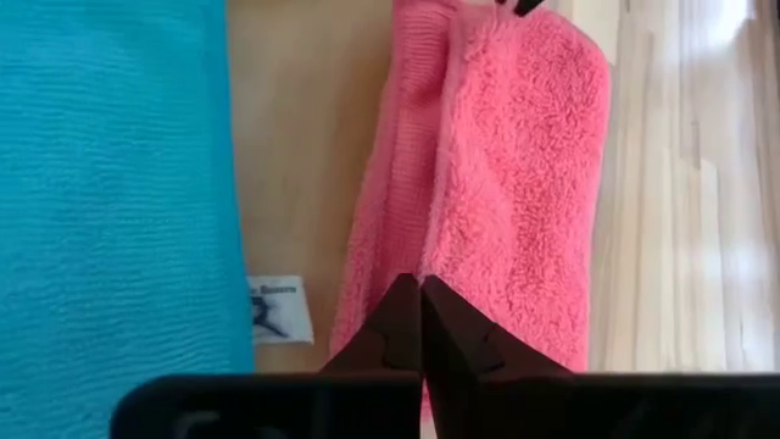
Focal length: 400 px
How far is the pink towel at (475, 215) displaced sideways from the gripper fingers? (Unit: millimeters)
Right: 17 mm
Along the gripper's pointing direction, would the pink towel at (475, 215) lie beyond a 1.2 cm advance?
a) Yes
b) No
a
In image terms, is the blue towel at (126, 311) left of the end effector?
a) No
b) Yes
b
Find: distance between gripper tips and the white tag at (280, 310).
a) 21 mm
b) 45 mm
b
